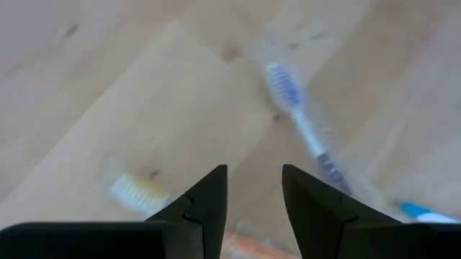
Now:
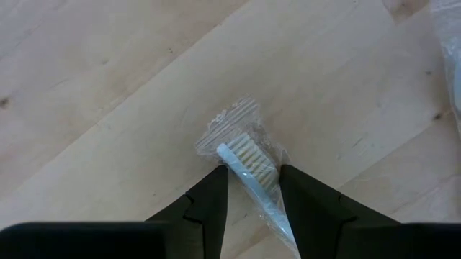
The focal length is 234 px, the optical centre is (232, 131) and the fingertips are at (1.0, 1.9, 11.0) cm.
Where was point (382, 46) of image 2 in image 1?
[223, 79]
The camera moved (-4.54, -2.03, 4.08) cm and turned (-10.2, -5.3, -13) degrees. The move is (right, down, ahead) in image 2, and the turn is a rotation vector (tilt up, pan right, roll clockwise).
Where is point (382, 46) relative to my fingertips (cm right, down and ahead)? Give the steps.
Same point in image 1: (223, 79)
Lens distortion: small
Without the rotation = (223, 79) rotated by (10.2, 5.3, 13) degrees = (262, 35)
Disparity in x = 262 − 382 = -120 px
Pixels from centre = 262 − 232 = 30 px
Depth = (focal length × move right − pixels from centre × move ahead) ÷ disparity = (234 × (-4.54) − 30 × 4.08) ÷ (-120) = (-1062.36 − 122.4) ÷ (-120) = -1184.76 ÷ (-120) = 9.9 cm
Right of the camera = (x − centre x) × depth ÷ focal length = (382 − 232) × 9.9 ÷ 234 = 6.3 cm
Down from the camera = (y − centre y) × depth ÷ focal length = (46 − 131) × 9.9 ÷ 234 = -3.6 cm
From the fingertips = (right, down, depth) − fingertips = (6.3, -3.6, 9.9) − (1.0, 1.9, 11.0) = (5.3, -5.5, -1.1) cm
Between the fingers? no
